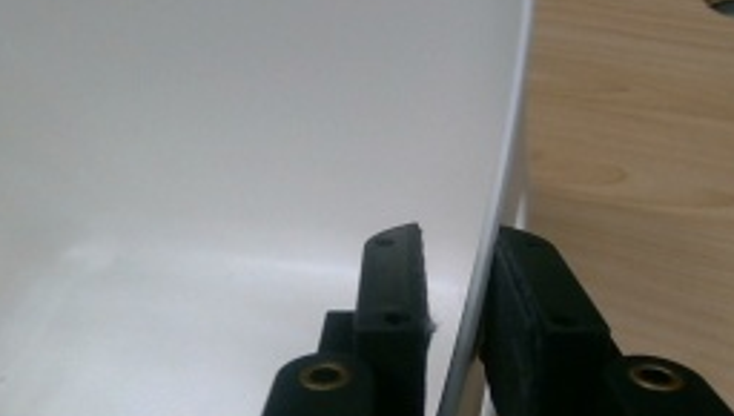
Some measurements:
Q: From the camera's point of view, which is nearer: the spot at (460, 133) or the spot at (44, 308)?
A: the spot at (460, 133)
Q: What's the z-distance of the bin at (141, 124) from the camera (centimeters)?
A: around 27.0 cm
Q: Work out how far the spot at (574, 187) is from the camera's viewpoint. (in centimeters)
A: around 29.6 cm
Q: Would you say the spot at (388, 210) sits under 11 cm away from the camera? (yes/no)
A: no
